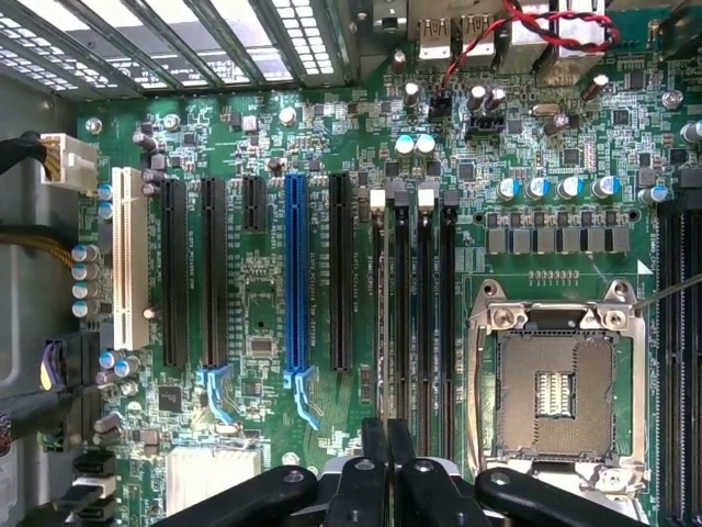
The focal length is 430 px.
Q1. Range to the spot at <506, 53>? [centimeters] A rough figure will do.
A1. ~18 cm

Q2. What's the camera's distance to the spot at <488, 21>? [centimeters] A rough figure will do.
A2. ~18 cm

Q3. What's the camera's distance to the spot at <139, 456>? [centimeters] A rough figure will do.
A3. ~22 cm

Q4. How far does the spot at <32, 169> lie from the point of view of this shot? [centimeters] A rough figure will do.
A4. ~20 cm

Q5. For this image, determine the depth of the spot at <299, 36>. [centimeters] A rough figure will do.
A5. ~16 cm

Q6. Looking at this photo, what's the depth of the spot at <202, 377>? [centimeters] A rough figure will do.
A6. ~20 cm

Q7. How far into the scene is the spot at <543, 460>, counting from the camera? [centimeters] A rough figure will do.
A7. ~19 cm

Q8. How far from the spot at <506, 53> is the spot at <32, 169>? [centimeters] A rough figure will do.
A8. ~22 cm

